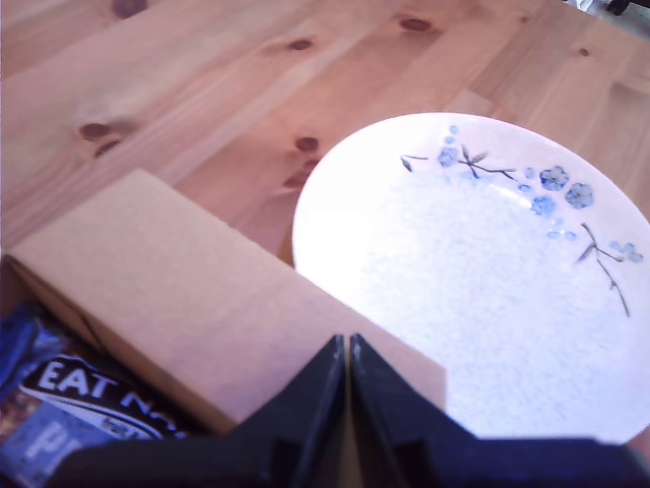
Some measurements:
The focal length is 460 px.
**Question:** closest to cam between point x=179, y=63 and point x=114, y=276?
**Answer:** That's point x=114, y=276.

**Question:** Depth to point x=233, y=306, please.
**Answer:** It's 13.3 cm away.

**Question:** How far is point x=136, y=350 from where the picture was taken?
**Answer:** Roughly 12.3 cm from the viewpoint.

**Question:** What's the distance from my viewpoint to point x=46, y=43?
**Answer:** It's 31.0 cm away.

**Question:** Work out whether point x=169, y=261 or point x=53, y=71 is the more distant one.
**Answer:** Farther: point x=53, y=71

